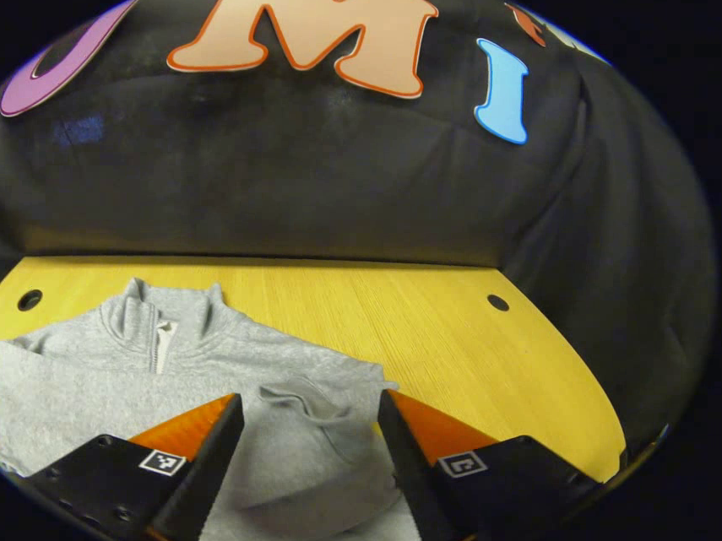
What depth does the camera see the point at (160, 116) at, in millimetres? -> Depth: 215 mm.
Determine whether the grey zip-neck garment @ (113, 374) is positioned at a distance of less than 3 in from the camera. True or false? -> false
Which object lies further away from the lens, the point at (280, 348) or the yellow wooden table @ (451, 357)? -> Farther: the yellow wooden table @ (451, 357)
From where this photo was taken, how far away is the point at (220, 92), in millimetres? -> I'd say 226 mm.
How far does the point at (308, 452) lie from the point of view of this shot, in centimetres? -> It's roughly 17.5 cm from the lens.
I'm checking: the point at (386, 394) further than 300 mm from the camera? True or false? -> false
